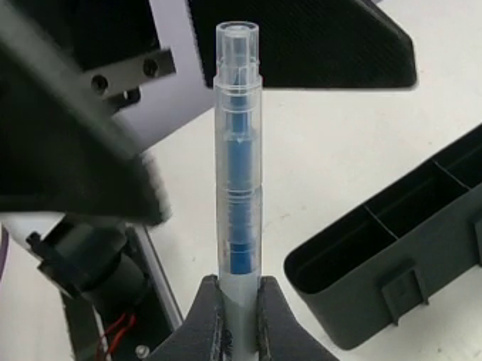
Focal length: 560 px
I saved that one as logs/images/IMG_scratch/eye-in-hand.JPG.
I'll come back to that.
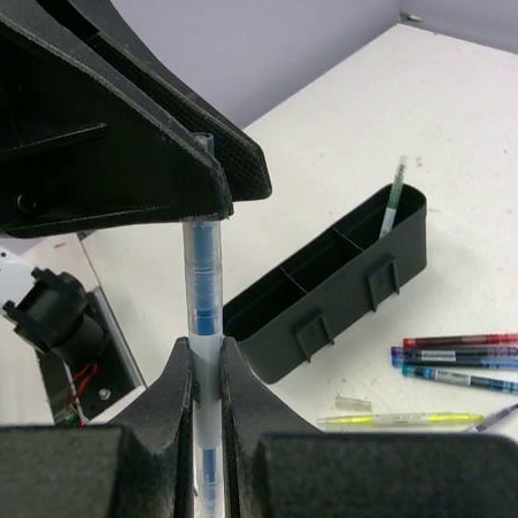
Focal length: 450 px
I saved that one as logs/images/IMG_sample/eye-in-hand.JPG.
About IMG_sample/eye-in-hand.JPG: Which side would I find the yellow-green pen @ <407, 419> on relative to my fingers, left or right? right
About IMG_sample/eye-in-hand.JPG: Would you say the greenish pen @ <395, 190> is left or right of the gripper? right
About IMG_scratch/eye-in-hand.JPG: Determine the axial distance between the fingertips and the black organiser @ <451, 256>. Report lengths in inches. about 7.3 inches
